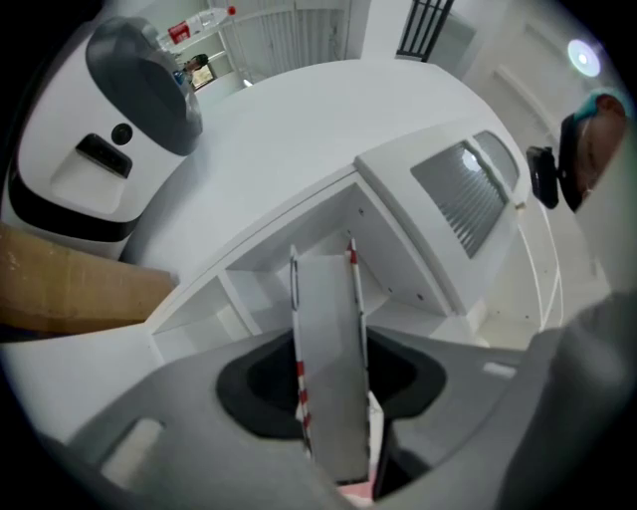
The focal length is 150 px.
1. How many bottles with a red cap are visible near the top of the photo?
There is one bottle with a red cap.
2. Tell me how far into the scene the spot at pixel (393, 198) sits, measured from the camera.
20.8 cm
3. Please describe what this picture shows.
A gripper holds a flat, thin object with red and white edges in front of an open white cabinet, with a white and grey machine and a brown box to the left.
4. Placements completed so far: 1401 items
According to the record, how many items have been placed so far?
1401 items
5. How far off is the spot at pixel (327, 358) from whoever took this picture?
9.2 cm
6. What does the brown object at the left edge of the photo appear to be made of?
Cardboard
